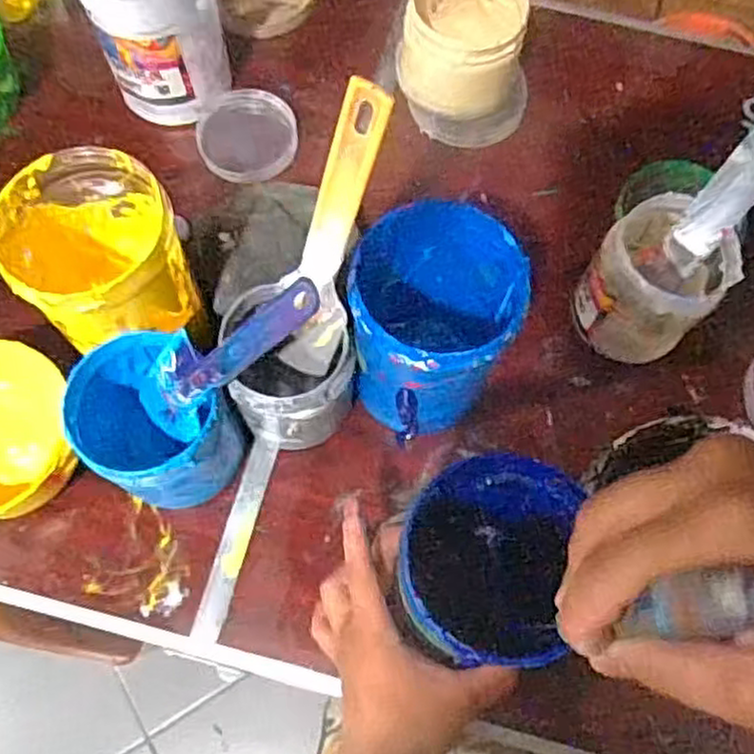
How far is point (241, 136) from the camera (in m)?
0.58
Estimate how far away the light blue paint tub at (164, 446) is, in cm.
45.4
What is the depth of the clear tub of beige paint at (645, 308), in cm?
50.5
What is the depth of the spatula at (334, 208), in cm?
40.4
